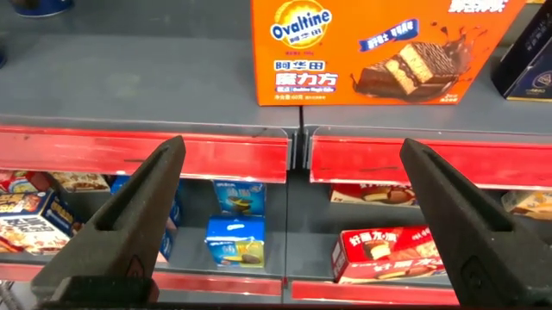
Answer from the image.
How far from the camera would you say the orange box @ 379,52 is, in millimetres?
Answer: 207 mm
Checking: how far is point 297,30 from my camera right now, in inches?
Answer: 7.6 in
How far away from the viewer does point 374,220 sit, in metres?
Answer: 0.611 m
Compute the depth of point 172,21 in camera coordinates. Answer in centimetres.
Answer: 34.0 cm
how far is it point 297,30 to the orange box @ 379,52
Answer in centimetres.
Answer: 6.2 cm
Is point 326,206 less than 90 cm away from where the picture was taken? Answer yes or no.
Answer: Yes
